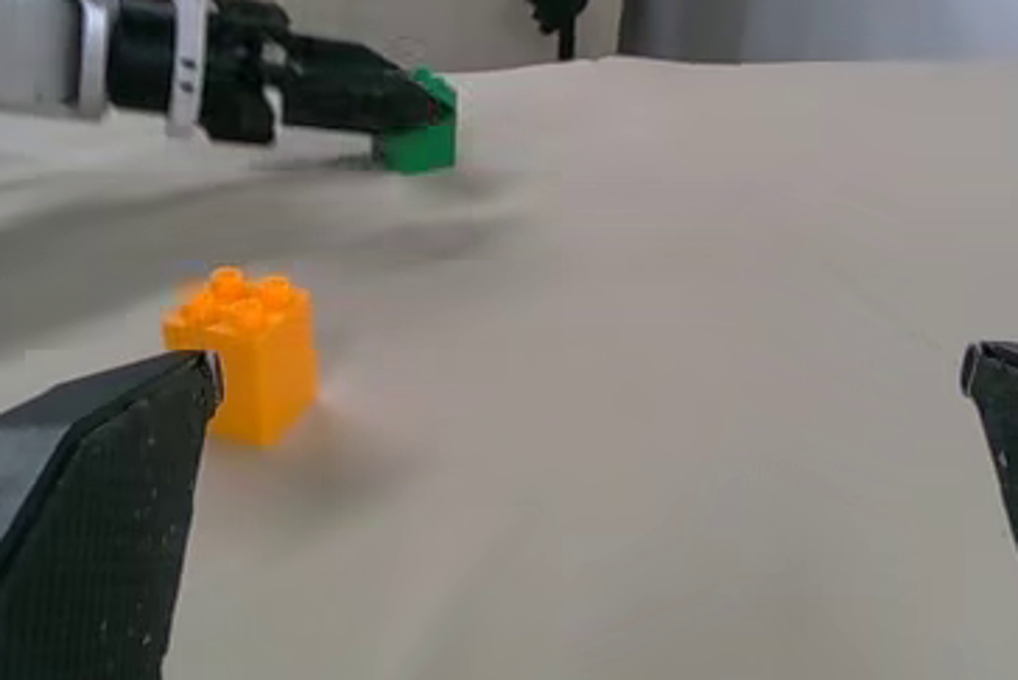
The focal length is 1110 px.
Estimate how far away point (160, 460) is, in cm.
8.8
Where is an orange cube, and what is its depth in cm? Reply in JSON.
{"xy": [255, 326], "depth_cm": 31.1}
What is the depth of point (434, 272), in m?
0.44
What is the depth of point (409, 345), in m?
0.39
